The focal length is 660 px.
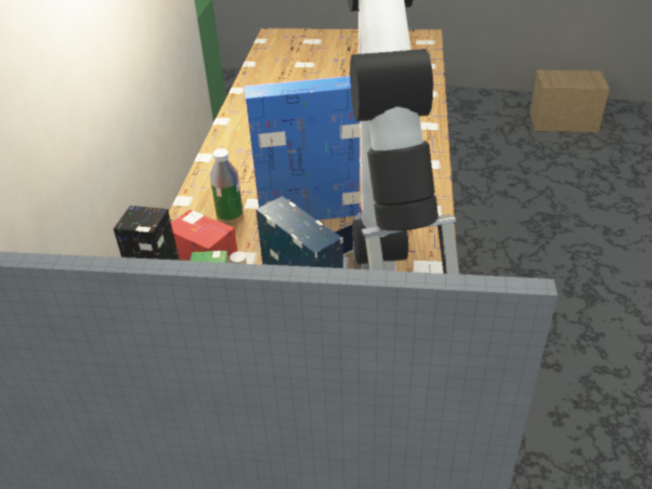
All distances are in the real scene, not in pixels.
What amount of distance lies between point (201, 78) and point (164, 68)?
0.401m

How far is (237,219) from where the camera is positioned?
1443 millimetres

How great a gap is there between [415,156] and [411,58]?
4.23 inches

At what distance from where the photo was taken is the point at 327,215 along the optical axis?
56.86 inches

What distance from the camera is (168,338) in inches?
24.61

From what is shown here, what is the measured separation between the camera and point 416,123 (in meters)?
0.750

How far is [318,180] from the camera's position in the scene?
138.2cm

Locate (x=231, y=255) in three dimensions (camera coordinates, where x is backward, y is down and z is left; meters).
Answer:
(-1.328, 0.023, 0.191)

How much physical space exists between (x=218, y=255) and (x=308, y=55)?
111.3 cm

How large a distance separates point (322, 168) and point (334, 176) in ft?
0.114

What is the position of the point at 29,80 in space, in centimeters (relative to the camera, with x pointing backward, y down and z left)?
(-132.2, -33.3, 60.0)

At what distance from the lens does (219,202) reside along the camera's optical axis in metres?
1.409

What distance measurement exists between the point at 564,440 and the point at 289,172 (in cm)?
126.6

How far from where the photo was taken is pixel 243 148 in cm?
169.9

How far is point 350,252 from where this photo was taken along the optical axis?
4.430 feet

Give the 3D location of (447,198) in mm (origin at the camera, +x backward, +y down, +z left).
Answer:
(-1497, -105, -276)

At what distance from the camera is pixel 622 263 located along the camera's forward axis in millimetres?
2623
